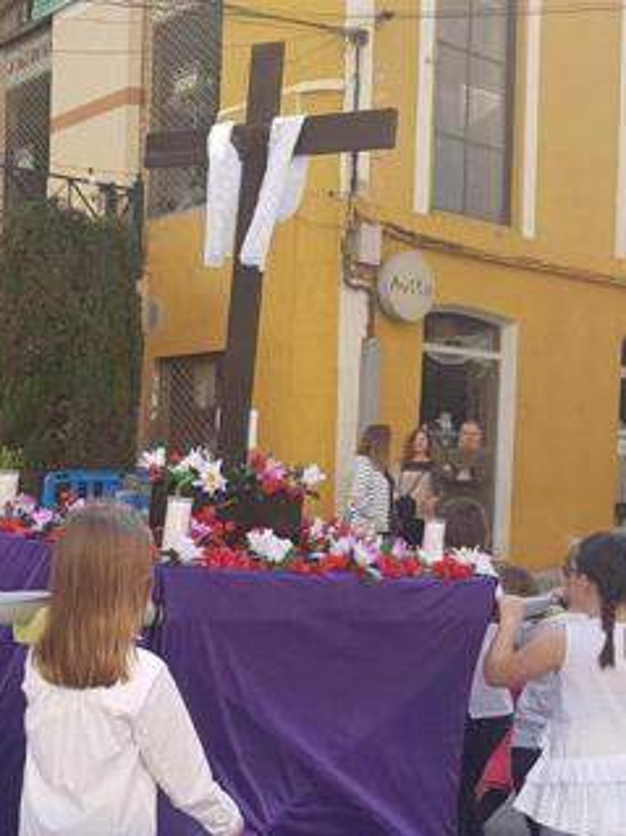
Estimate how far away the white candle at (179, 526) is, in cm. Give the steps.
Endpoints: (180, 496), (173, 549)
Real span ≈ 15.9 cm
Span in the image = √((180 − 173)² + (549 − 496)²) = 53 px
Focal length ≈ 1310 px
Distance from the camera = focal length × real span ÷ span in the image = 1310 × 15.9 ÷ 53 = 393.0 cm
